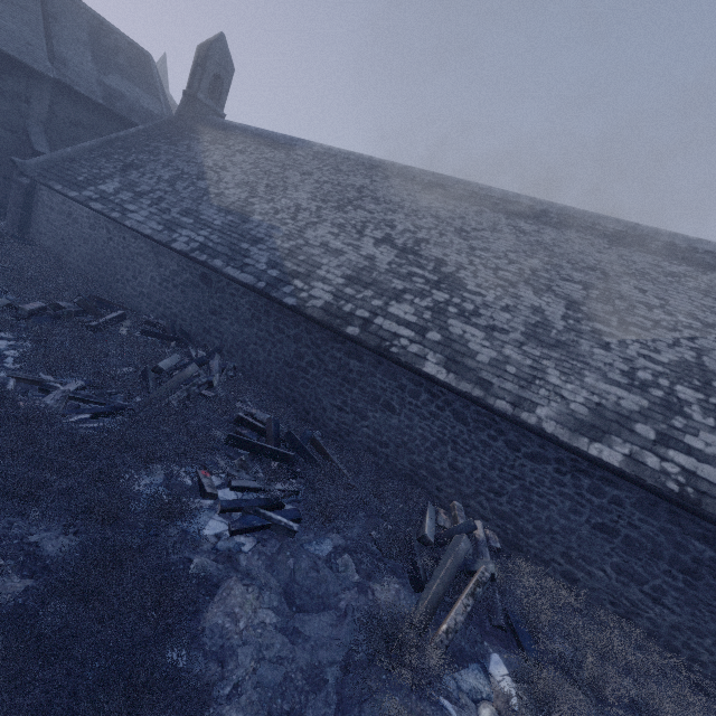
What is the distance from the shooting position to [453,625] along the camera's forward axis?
496 centimetres

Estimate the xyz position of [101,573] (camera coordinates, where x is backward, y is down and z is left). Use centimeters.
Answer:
(-384, 231, 276)

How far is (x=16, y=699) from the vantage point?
2.72 metres

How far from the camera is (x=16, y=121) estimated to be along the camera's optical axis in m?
16.0

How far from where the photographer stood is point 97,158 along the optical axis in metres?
16.4

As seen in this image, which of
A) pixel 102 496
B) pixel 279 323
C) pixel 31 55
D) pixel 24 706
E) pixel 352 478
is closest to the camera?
pixel 24 706

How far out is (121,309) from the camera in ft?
37.1

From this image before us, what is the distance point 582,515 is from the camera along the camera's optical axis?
677cm

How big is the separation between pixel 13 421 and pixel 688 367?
492 inches

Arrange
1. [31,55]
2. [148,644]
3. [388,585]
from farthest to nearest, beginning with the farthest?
[31,55] → [388,585] → [148,644]

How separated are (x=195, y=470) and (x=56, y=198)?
15.5 metres

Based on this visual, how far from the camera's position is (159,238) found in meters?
11.7

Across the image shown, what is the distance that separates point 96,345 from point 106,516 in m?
5.63

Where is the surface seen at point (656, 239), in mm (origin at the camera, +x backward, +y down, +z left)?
(-11102, -3660, -9246)

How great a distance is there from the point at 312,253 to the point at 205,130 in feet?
42.1

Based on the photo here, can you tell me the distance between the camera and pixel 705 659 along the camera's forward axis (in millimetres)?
6023

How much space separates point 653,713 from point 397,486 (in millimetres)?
4773

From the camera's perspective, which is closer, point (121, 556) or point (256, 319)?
point (121, 556)

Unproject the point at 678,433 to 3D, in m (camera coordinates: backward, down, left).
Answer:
(-6.74, 1.42, -6.03)

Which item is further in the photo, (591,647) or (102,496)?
(591,647)

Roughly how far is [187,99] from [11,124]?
7.90 meters

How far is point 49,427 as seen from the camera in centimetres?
549

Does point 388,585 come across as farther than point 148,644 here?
Yes
